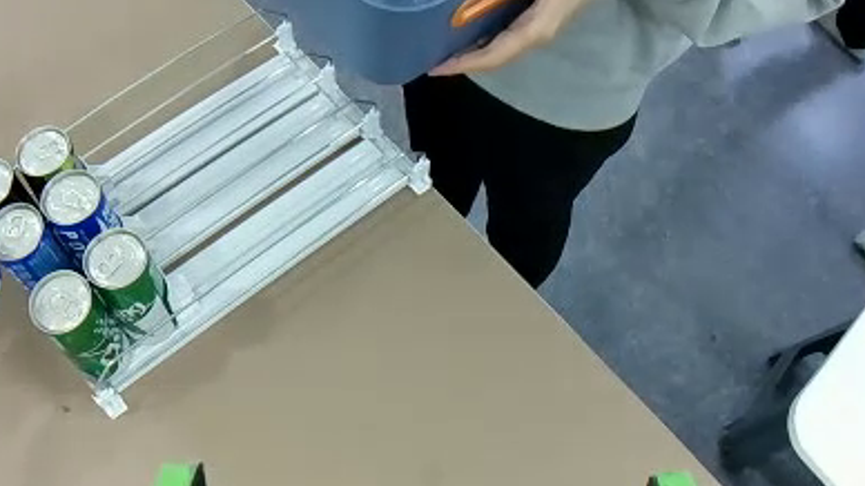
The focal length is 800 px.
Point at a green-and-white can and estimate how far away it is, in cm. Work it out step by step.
Pixel: (123, 273)
Edges: (105, 300), (157, 265)
Size in the image = √((157 - 105)² + (300 - 265)²) = 63 px
Physical size ≈ 4.9 cm
Distance from the camera = focal length · physical size / size in the image = 800 · 4.9 / 63 = 62.2 cm
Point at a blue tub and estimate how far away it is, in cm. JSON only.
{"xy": [391, 23], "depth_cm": 48.3}
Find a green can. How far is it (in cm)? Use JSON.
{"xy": [67, 310], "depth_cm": 57.0}
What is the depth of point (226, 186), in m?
0.78
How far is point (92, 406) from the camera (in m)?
0.68
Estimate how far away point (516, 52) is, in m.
0.55
